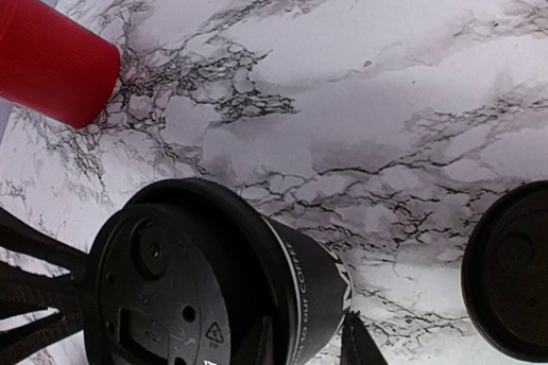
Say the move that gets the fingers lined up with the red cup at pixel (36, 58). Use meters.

left: 0.241 / up: 0.044

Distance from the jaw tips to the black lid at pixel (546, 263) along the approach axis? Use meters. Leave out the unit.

0.034

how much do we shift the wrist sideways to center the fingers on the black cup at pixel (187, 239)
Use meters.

left: 0.033

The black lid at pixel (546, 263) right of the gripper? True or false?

true

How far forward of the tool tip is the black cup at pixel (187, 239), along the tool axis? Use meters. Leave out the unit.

0.014

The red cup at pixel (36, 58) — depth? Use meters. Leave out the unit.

0.266

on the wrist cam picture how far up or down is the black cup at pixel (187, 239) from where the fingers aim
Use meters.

up: 0.023

